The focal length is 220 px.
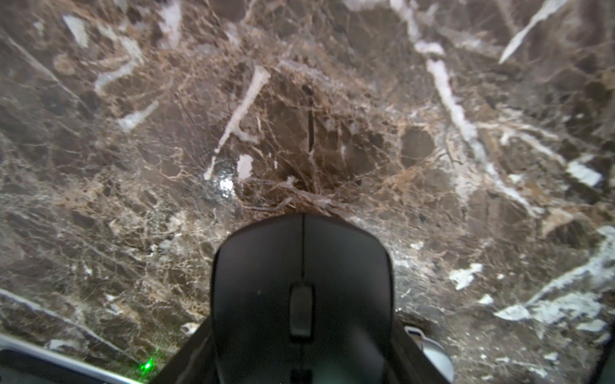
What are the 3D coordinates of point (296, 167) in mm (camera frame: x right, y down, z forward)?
(-2, -11, 104)

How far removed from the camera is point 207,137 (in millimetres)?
100

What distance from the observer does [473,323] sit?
0.135 meters

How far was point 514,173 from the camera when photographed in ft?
0.331

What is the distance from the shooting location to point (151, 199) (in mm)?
112

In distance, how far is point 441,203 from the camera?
0.107 m

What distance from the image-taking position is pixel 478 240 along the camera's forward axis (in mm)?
114

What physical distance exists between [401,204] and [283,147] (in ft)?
0.211

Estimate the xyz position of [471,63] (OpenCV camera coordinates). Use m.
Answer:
(0.068, -0.048, 0.086)

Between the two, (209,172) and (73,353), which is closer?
(209,172)

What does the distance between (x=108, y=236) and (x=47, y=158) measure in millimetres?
46

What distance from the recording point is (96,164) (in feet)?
0.350

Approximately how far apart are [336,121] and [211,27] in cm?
6.1

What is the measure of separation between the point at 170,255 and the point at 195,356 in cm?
7.0

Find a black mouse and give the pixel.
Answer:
(301, 282)

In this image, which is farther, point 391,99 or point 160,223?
point 160,223

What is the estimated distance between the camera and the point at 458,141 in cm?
9.7

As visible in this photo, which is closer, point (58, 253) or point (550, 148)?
point (550, 148)
